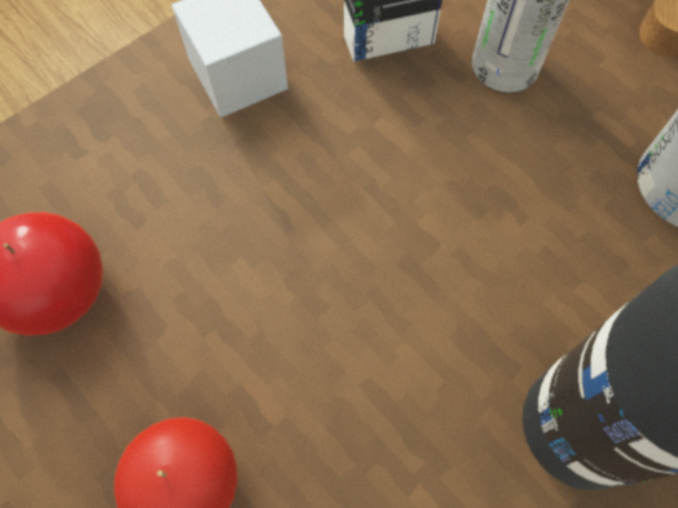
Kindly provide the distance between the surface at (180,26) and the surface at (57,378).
25.2cm
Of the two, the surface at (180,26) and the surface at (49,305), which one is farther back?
the surface at (180,26)
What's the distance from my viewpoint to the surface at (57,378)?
44.4cm
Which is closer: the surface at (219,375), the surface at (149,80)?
the surface at (219,375)
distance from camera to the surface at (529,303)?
46.1cm
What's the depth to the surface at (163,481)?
36.4cm
